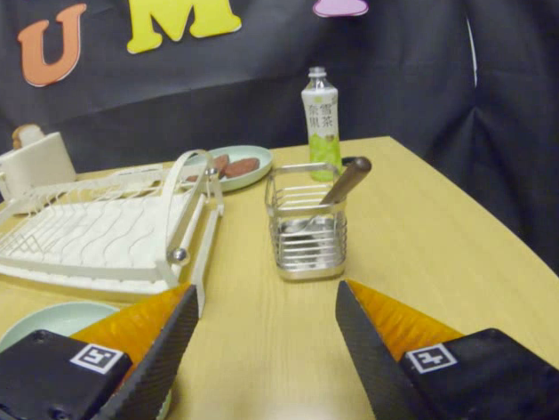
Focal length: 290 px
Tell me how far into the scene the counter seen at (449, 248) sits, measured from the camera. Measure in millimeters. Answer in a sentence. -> Relative to the camera, the counter seen at (449, 248) sits at a depth of 272 millimeters.
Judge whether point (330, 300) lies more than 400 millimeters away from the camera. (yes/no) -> No.
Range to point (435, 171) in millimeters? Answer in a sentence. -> From where the picture was taken, point (435, 171) is about 433 millimeters away.
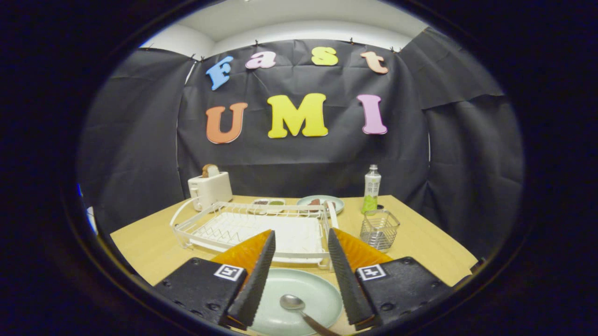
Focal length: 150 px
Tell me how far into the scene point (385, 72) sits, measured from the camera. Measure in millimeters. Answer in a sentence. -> Relative to the camera, point (385, 72) sits at a depth of 713 millimeters.
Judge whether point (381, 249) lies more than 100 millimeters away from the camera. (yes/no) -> Yes.
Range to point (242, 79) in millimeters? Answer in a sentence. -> From where the picture was taken, point (242, 79) is about 766 millimeters away.
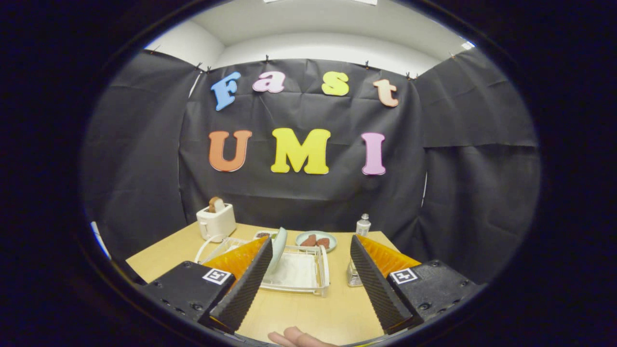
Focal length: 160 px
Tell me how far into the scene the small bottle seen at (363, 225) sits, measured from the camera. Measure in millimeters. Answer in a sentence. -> Relative to the camera, the small bottle seen at (363, 225) sits at a depth of 576 millimeters.
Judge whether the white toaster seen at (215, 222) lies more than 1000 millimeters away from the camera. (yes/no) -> No.
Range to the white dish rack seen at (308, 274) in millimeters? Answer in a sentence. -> From where the picture was taken, the white dish rack seen at (308, 274) is about 425 millimeters away.
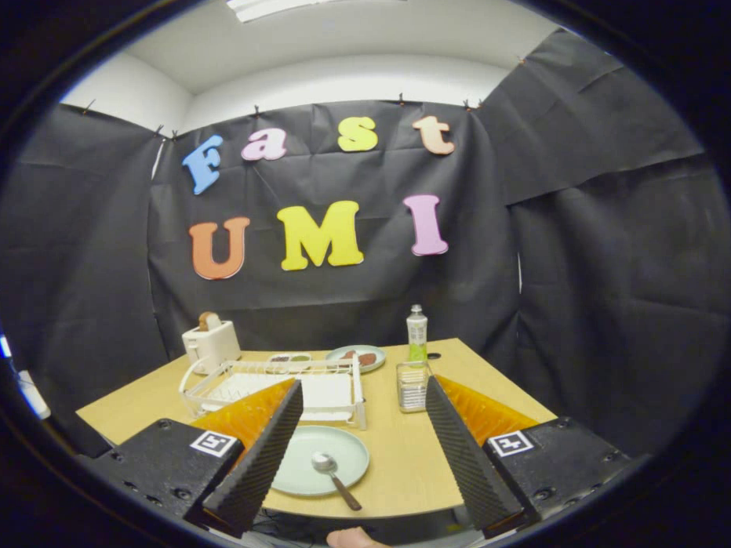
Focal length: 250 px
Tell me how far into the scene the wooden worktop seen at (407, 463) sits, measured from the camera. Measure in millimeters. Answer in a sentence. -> Relative to the camera, the wooden worktop seen at (407, 463) sits at a depth of 281 millimeters.
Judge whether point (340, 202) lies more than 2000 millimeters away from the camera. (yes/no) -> No.
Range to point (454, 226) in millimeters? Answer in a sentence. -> From where the picture was taken, point (454, 226) is about 1036 millimeters away.
